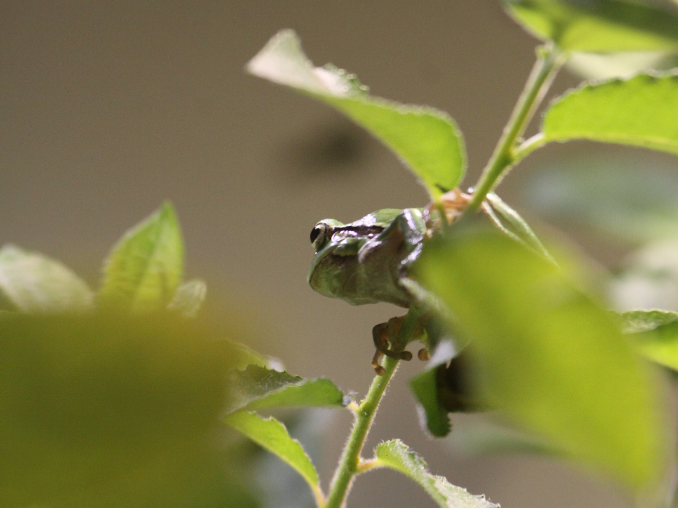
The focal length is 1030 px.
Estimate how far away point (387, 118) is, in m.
0.153
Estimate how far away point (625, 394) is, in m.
0.111
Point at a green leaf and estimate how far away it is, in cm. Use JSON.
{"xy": [547, 353], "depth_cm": 11.1}
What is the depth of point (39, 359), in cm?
14.3
